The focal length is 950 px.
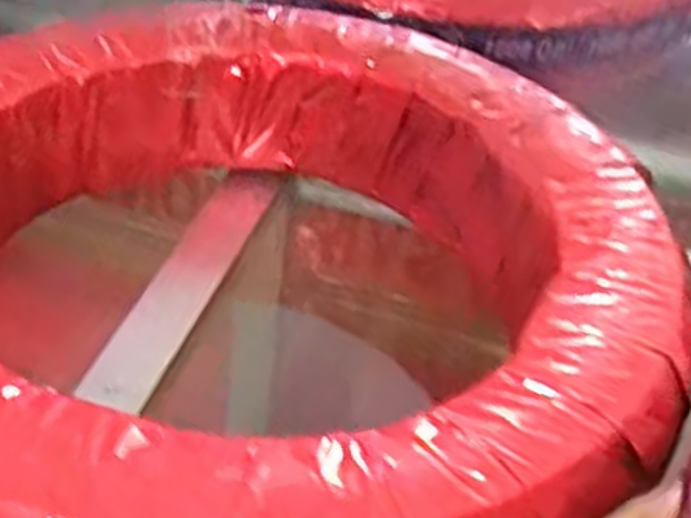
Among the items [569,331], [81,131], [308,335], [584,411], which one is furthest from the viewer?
[308,335]

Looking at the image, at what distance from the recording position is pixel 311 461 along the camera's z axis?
0.337m

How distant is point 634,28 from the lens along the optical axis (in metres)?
0.722

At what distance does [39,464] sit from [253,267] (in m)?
0.398

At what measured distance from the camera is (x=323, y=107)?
592 millimetres

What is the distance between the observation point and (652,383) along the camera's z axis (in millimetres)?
386

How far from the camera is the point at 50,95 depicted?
53.2 cm

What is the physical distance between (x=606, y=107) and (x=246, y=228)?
32.3cm

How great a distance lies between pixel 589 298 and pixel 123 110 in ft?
0.975

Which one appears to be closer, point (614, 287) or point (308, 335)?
point (614, 287)

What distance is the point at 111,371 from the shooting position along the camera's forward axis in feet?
1.580

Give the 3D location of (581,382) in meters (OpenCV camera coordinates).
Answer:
(0.091, 0.050, 0.385)

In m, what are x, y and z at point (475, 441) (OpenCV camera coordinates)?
(0.047, 0.068, 0.355)

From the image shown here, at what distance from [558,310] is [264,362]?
382mm

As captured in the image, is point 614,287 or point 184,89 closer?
point 614,287

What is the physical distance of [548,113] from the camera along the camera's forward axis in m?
0.534

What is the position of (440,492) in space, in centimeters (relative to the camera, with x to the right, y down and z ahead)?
(3.2, 8.2, 33.3)

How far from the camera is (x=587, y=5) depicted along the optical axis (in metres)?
0.693

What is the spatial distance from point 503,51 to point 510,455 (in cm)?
41.0

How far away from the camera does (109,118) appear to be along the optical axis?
56.8cm

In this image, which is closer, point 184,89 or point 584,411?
point 584,411

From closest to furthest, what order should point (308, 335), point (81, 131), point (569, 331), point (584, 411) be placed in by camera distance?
point (584, 411)
point (569, 331)
point (81, 131)
point (308, 335)

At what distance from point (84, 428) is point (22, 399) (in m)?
0.028
